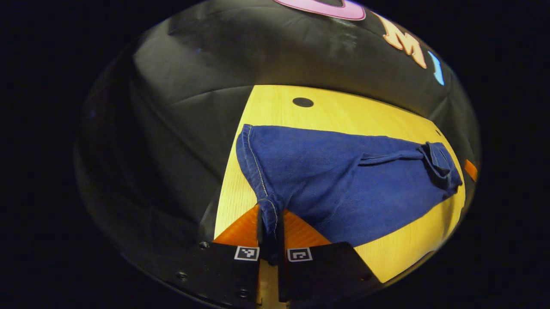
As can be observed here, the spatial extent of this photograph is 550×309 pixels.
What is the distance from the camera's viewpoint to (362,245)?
107 millimetres

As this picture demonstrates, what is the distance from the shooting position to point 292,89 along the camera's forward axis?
0.37 meters

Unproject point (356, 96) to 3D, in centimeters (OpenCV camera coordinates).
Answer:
(29.4, -24.7, 38.3)

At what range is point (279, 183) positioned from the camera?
0.16 meters

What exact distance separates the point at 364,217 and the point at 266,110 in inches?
11.54

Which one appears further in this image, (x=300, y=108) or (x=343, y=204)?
(x=300, y=108)

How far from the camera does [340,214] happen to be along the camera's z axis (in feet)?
0.44

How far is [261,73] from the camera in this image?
33.9 cm

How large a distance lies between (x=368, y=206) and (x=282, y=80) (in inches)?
16.63

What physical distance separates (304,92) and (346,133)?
0.20 m

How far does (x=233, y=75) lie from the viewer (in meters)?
0.34

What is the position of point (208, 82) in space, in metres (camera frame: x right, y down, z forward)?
(-0.207, -0.267, 0.335)

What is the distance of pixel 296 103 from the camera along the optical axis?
1.036ft

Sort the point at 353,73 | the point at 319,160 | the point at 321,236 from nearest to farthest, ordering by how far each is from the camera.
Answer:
the point at 321,236, the point at 319,160, the point at 353,73

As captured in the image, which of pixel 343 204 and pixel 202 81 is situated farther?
pixel 202 81

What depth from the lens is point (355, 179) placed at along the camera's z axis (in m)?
0.17

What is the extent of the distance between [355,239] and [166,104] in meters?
0.63

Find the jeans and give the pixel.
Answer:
[326, 180]
